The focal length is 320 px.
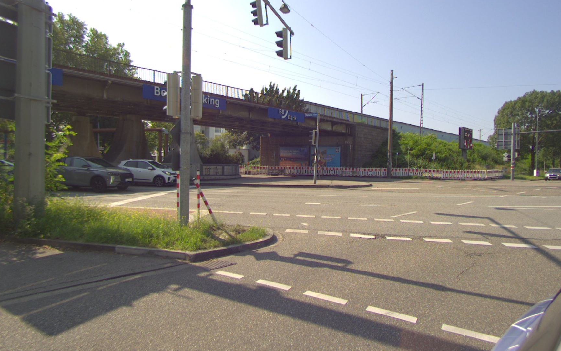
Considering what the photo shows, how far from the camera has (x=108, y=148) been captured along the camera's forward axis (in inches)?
916

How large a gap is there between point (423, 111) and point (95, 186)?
4946 centimetres

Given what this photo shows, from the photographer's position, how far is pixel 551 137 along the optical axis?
54.1 metres

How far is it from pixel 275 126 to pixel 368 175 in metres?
12.2

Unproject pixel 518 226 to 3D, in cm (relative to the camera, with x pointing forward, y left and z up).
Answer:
(785, -558, -114)

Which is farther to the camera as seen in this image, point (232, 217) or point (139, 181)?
point (139, 181)

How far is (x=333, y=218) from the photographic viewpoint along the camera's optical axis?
8619mm

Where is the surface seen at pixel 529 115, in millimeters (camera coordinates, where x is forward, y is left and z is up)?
(51453, -38523, 8967)

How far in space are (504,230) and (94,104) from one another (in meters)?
25.1

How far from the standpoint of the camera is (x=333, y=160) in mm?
38807

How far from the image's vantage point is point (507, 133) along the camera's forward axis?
38.7 metres

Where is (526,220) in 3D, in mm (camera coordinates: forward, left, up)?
(8723, -6409, -1113)

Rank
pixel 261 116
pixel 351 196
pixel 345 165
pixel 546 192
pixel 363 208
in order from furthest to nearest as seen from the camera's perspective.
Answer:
pixel 345 165, pixel 261 116, pixel 546 192, pixel 351 196, pixel 363 208

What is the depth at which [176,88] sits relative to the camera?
20.5 ft

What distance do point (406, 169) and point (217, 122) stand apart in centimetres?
2175

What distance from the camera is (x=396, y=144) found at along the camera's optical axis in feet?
139

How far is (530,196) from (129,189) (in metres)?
18.6

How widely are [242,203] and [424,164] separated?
31.7 metres

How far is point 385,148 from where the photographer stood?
40578 mm

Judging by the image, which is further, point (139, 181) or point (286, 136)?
point (286, 136)

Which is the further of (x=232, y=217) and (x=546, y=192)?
(x=546, y=192)

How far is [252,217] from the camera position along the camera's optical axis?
8546mm

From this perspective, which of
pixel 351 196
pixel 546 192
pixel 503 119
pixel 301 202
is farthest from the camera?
pixel 503 119
